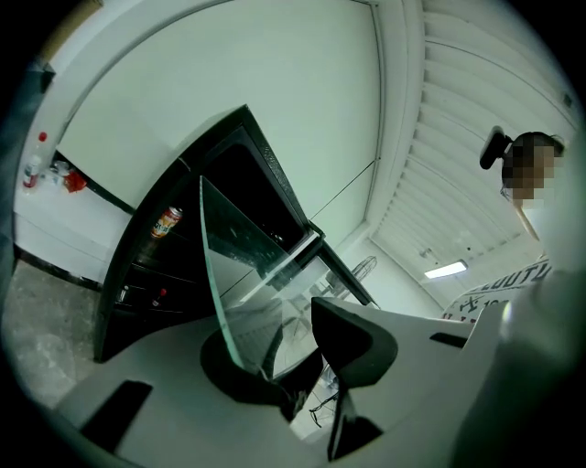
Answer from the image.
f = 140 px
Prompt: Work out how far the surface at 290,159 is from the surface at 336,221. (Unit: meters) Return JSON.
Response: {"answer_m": 1.25}

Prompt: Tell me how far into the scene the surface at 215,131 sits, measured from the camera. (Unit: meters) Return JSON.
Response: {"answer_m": 0.13}

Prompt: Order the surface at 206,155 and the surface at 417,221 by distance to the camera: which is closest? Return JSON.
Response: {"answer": "surface at 206,155"}

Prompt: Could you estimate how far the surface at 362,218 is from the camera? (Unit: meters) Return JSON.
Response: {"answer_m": 2.62}

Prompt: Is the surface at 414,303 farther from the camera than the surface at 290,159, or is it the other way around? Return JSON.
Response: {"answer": "surface at 414,303"}

